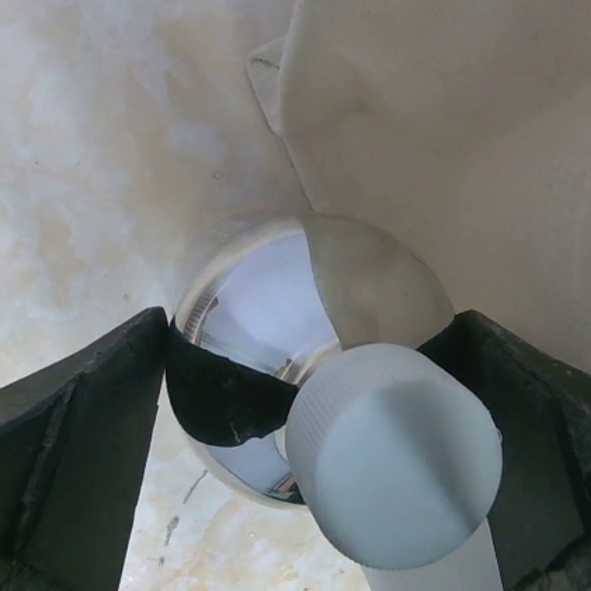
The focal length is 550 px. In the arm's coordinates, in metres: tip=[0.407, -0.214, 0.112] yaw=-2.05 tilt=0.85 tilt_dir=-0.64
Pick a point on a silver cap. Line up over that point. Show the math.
Silver cap: pixel (393, 451)
Going straight down, the gripper lands at: (312, 325)
Gap right in the image ≈ 0.001 m
Gap up in the image ≈ -0.008 m
Image right, in the arm's axes = (cos(yaw), sin(yaw)) = (cos(-2.05), sin(-2.05)) = (-0.461, -0.887)
Image up, in the arm's axes = (-sin(yaw), cos(yaw)) = (0.887, -0.461)
Move = gap right × image right + gap up × image up = 0.001 × (-0.461, -0.887) + (-0.008) × (0.887, -0.461) = (-0.008, 0.003) m
Target = tip + move = (0.407, -0.214) + (-0.008, 0.003) = (0.399, -0.211) m
Length of the move = √((-0.008)² + 0.003²) = 0.009 m
Lined up already (within 0.02 m)? 0.009 < 0.02, so yes
